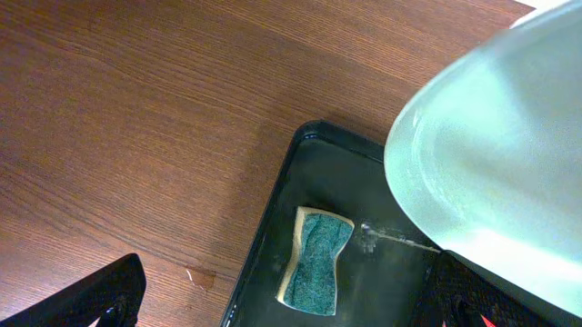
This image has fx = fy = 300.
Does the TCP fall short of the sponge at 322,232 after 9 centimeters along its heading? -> yes
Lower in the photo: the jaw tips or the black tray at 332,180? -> the jaw tips
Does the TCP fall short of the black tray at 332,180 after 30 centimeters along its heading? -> no
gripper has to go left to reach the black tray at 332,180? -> no
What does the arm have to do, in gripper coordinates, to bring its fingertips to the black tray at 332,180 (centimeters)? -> right: 4.3 centimeters, then down: 8.1 centimeters, then forward: 20.3 centimeters
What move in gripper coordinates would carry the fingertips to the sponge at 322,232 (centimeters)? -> right: 2.9 centimeters, then down: 10.8 centimeters, then forward: 15.1 centimeters
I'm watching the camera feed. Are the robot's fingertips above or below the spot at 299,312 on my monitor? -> above
